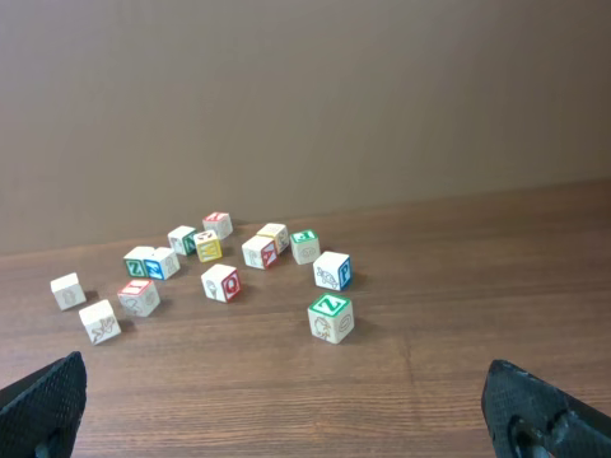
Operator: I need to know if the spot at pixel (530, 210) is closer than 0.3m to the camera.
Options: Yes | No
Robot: No
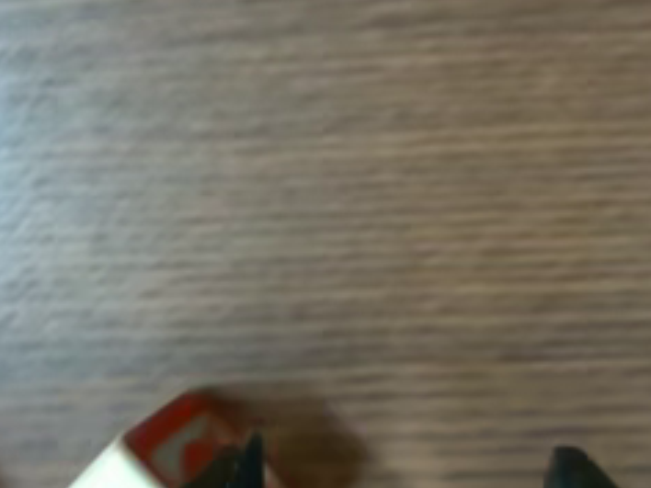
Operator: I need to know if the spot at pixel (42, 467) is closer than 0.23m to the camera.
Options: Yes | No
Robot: Yes
